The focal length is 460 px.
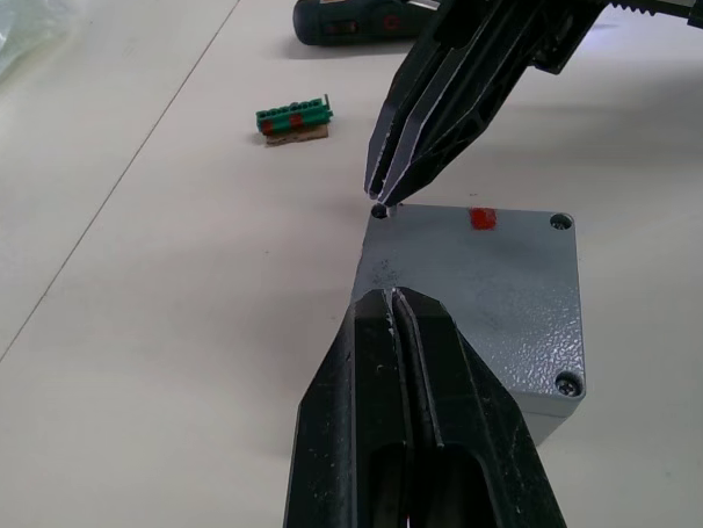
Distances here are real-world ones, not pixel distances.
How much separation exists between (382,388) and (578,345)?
10.3 cm

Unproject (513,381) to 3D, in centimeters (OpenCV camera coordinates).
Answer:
(4.9, 3.5, 13.8)

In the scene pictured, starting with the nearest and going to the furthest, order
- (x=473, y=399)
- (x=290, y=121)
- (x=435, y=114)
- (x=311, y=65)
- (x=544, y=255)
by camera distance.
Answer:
1. (x=473, y=399)
2. (x=435, y=114)
3. (x=544, y=255)
4. (x=290, y=121)
5. (x=311, y=65)

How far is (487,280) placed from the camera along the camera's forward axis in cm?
15.6

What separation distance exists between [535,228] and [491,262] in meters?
0.02

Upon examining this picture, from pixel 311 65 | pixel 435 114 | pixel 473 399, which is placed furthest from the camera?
pixel 311 65

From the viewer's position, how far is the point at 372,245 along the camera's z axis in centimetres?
16.8

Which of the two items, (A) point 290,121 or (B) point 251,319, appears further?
(A) point 290,121

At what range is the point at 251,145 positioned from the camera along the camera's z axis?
1.009ft

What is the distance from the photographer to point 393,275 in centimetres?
16.1

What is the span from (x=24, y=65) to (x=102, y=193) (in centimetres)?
21.9

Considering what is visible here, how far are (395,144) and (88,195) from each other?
0.24 metres

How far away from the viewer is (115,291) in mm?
253

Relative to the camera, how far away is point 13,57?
399 millimetres

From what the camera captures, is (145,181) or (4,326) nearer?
(4,326)

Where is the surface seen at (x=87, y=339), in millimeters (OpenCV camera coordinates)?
(-140, 40, 237)

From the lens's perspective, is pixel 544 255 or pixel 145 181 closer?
pixel 544 255

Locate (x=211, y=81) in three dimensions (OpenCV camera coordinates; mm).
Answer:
(-111, -144, 359)

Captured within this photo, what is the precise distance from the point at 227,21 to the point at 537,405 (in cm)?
41.3

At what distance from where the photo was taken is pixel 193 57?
0.39m

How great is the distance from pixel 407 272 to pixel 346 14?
0.25 metres

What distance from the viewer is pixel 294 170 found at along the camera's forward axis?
28.7 centimetres

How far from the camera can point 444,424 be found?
5.9cm
